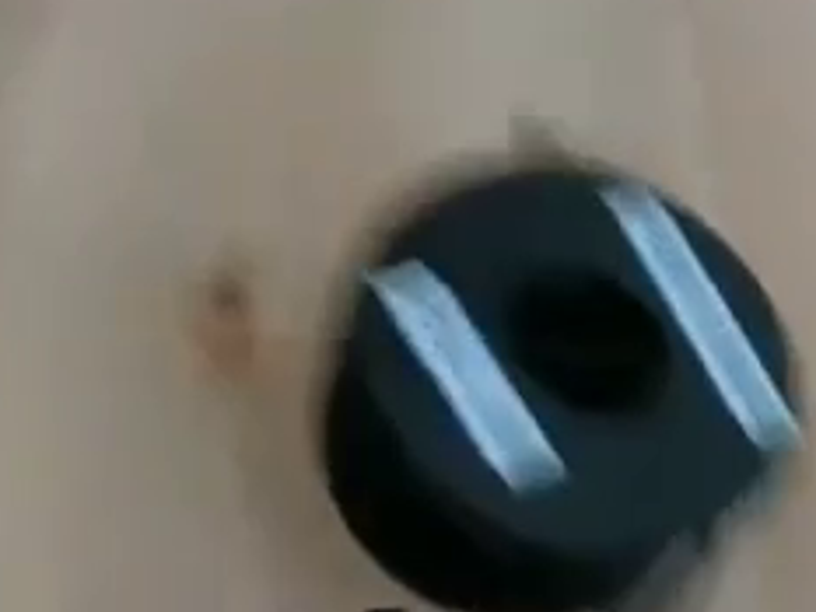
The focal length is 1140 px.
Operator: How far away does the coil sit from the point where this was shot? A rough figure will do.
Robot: around 6 in
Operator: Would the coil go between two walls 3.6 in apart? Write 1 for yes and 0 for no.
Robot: 1
